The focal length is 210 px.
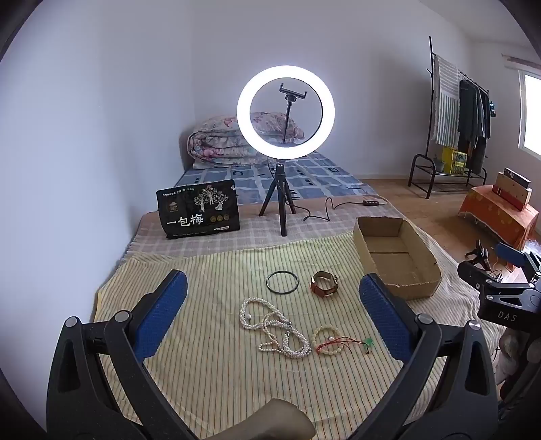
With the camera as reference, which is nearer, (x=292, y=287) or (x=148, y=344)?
(x=148, y=344)

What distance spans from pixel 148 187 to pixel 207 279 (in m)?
0.505

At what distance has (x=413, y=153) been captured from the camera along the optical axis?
190.8 centimetres

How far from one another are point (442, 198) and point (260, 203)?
1979 mm

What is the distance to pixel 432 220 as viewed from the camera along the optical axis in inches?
49.31

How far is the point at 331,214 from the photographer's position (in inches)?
27.09

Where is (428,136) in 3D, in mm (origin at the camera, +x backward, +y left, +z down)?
(-1458, -1489, -733)

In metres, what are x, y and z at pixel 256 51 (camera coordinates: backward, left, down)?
(-1.329, 0.122, -1.327)

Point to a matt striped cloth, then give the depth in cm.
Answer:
(209, 372), 24.8 cm

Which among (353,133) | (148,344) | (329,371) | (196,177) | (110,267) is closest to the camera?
(148,344)

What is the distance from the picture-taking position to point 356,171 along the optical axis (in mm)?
1962

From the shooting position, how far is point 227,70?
1382 millimetres

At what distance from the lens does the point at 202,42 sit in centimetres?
122.1

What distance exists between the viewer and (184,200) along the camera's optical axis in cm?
55.4

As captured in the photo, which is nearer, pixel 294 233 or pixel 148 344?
pixel 148 344

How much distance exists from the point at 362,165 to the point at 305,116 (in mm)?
774

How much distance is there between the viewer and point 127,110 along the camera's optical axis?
512 millimetres

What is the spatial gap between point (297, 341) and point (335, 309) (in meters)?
0.101
